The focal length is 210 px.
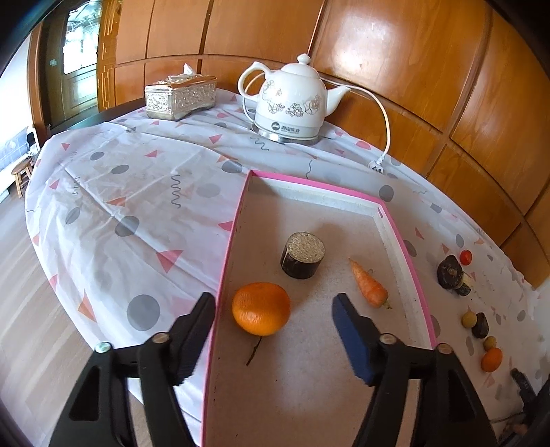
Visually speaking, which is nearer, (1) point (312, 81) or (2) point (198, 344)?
(2) point (198, 344)

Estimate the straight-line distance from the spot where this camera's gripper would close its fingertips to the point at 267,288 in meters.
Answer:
0.011

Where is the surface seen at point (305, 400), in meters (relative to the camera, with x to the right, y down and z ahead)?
(0.023, 0.116, 0.119)

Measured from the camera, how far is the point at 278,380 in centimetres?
12.7

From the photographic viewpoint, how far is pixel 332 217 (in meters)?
0.258

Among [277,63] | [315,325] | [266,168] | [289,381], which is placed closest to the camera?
[289,381]

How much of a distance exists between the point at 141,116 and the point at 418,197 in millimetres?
692

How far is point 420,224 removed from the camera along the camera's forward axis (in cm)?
32.0

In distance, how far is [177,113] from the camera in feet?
1.303

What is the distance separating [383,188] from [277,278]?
10.51 inches

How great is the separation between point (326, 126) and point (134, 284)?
0.516 metres

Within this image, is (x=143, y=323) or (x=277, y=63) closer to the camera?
(x=143, y=323)

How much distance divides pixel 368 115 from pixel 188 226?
479 mm

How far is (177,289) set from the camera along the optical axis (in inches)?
6.26

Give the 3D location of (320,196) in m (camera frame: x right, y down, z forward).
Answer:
(0.060, -0.056, 0.264)

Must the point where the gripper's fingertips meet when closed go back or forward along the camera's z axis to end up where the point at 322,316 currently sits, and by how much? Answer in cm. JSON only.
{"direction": "forward", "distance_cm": 3.8}

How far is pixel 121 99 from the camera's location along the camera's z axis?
753mm

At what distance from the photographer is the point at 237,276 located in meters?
0.177

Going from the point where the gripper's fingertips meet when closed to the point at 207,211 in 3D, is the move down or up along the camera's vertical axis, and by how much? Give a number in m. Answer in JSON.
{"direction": "up", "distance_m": 0.066}

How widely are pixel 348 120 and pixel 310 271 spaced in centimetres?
45.0

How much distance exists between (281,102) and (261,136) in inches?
3.19

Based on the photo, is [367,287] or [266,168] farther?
[266,168]

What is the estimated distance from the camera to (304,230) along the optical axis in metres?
0.233

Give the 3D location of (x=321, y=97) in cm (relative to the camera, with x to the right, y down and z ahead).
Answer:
(9.5, -28.2, 34.1)

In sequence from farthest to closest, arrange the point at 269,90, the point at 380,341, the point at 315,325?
the point at 269,90 > the point at 315,325 > the point at 380,341

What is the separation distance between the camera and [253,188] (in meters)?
0.254

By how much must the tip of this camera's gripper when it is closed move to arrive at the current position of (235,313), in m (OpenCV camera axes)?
(-0.024, 0.014, 0.001)
